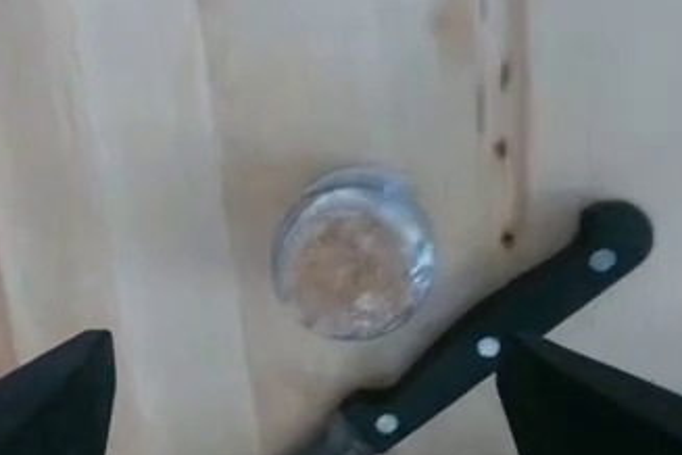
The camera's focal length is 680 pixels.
Operator: Is 20 centimeters more than the distance from the fingertips to the black-handled knife?
Robot: Yes
